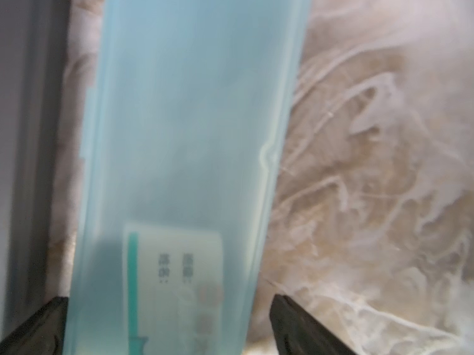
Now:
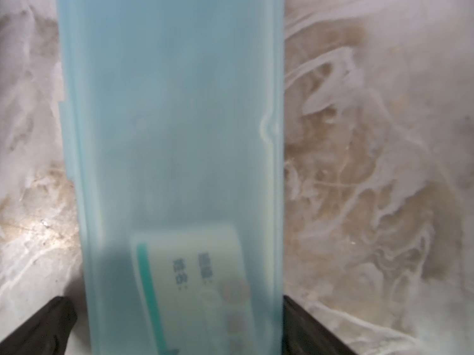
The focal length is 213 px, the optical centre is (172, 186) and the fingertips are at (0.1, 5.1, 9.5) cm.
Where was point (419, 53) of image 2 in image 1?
[453, 76]
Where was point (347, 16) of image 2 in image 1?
[389, 46]
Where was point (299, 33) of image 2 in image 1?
[345, 61]
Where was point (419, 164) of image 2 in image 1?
[456, 175]
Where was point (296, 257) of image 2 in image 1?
[346, 264]
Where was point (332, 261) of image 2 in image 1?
[378, 266]
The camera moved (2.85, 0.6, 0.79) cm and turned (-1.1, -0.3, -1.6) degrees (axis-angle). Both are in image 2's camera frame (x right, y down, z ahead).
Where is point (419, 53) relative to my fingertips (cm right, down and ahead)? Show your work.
In image 1: (453, 76)
Lens distortion: small
With the camera's turn undone = (453, 76) rotated by (1.1, 0.3, 1.6) degrees = (462, 78)
Parallax in x = 462 - 419 = 43 px
Pixels from centre = 462 - 172 = 290 px
Depth = (focal length * move right - pixels from centre * move ahead) / parallax = (213 * 2.85 - 290 * 0.79) / 43 = (607.05 - 229.1) / 43 = 377.95 / 43 = 8.8 cm
Right of the camera: about 10.2 cm
Down from the camera: about -5.1 cm
Offset = (right, down, depth) - fingertips = (10.2, -5.1, 8.8) - (0.1, 5.1, 9.5) = (10.1, -10.2, -0.7) cm
If I closed now, would that point be between the fingertips? no
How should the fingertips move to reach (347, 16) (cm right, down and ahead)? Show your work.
In image 1: (389, 46)
Lens distortion: small
With the camera's turn undone = (389, 46) rotated by (1.1, 0.3, 1.6) degrees = (398, 46)
Parallax in x = 398 - 347 = 51 px
Pixels from centre = 398 - 172 = 226 px
Depth = (focal length * move right - pixels from centre * move ahead) / parallax = (213 * 2.85 - 226 * 0.79) / 51 = (607.05 - 178.54) / 51 = 428.51 / 51 = 8.4 cm
Right of the camera: about 6.9 cm
Down from the camera: about -6.3 cm
Offset = (right, down, depth) - fingertips = (6.9, -6.3, 8.4) - (0.1, 5.1, 9.5) = (6.8, -11.4, -1.1) cm
If I closed now, would that point be between the fingertips? no
